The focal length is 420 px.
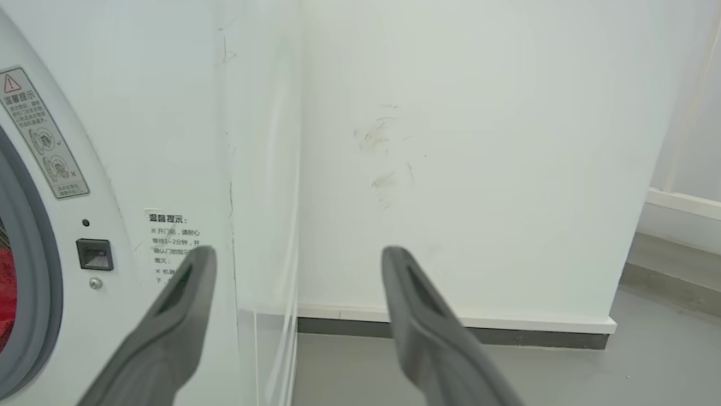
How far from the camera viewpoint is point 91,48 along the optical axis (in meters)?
0.201

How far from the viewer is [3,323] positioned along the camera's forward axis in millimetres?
310

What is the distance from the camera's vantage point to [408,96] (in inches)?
33.19

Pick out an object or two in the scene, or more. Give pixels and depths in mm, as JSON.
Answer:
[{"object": "white wall", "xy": [473, 144], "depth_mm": 872}]

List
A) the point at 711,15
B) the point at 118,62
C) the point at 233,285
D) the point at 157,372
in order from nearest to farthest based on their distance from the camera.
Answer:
the point at 157,372 → the point at 118,62 → the point at 233,285 → the point at 711,15

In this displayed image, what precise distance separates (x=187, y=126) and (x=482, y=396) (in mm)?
196

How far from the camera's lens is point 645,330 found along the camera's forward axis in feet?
3.643

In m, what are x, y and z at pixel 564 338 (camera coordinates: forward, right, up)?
(0.992, 0.451, -0.303)

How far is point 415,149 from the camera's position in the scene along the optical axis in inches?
34.34

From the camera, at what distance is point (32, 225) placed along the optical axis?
248 millimetres

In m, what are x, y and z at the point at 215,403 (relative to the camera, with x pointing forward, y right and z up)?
(0.279, -0.102, -0.143)

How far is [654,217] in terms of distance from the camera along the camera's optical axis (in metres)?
1.476

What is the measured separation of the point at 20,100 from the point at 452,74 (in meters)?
0.731

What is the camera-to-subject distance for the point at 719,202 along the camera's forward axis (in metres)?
1.370

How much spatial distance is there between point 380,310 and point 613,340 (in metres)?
0.559

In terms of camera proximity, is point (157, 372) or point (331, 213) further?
point (331, 213)

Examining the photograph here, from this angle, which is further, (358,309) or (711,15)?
(711,15)

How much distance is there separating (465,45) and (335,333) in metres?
0.659
